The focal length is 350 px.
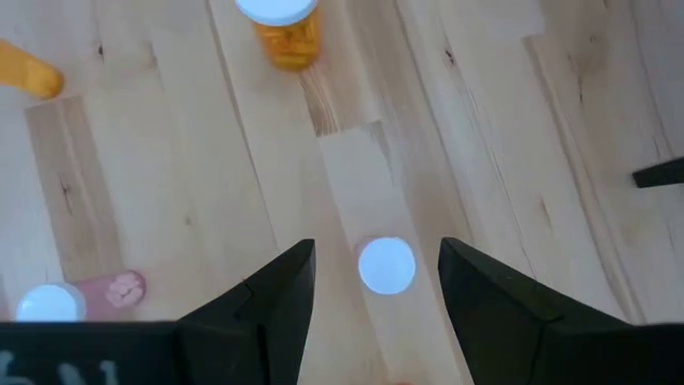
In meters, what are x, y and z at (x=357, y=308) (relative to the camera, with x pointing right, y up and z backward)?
(0.007, -0.071, -0.219)

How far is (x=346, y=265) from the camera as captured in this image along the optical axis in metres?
0.221

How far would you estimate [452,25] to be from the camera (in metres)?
0.234

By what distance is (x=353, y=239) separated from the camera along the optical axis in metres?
0.222

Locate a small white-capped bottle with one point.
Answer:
(386,265)

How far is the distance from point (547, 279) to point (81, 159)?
1.023 ft

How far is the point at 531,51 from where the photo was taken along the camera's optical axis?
0.234m

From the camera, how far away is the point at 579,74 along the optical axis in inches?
9.20

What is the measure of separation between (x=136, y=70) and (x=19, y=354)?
0.789 feet

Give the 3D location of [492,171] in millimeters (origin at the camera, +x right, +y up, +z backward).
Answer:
(96, 16, -227)

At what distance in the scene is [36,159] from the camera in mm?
221

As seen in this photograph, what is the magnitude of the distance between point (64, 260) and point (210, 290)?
94 mm

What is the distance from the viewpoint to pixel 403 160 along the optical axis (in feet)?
0.743

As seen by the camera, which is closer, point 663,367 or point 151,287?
point 663,367

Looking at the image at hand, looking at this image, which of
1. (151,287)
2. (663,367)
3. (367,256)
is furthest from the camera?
(151,287)

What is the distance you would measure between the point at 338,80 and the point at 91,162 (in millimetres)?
169

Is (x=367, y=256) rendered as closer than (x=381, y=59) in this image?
Yes

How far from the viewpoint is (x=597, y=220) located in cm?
22.6
